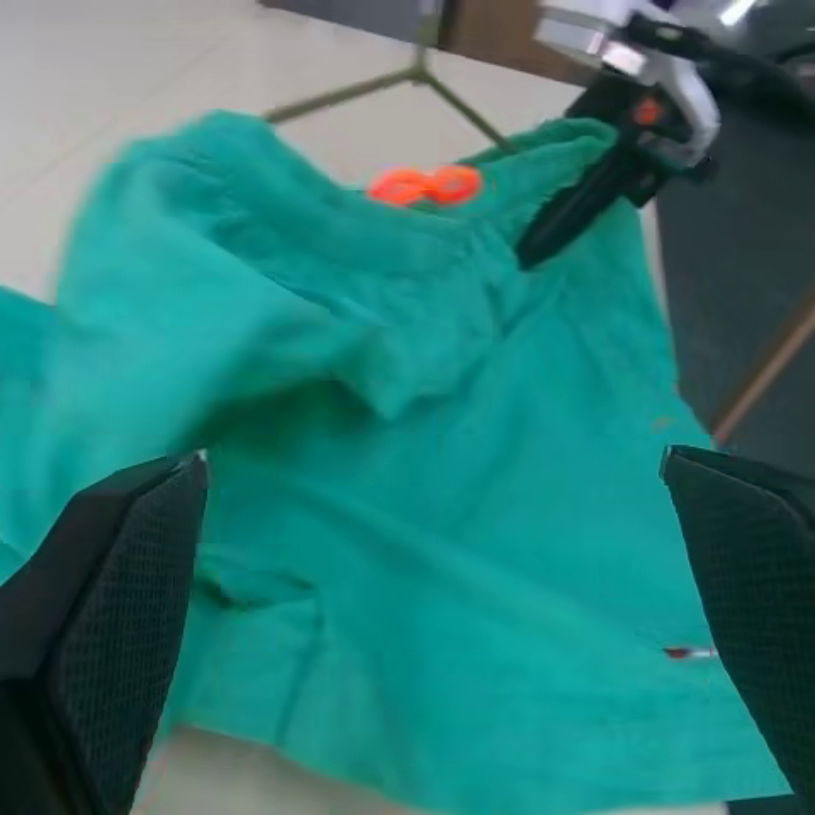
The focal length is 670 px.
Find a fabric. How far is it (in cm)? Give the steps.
Position in the image: (442, 598)
Edge pixels: (313, 168), (313, 768)
Size in the image = 768 - 168 = 600 px
Actual size ≈ 18.6 cm
Distance = focal length * actual size / size in the image = 670 * 18.6 / 600 = 20.8 cm
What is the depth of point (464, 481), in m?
0.250
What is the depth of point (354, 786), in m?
0.185
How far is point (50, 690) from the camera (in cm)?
5.7
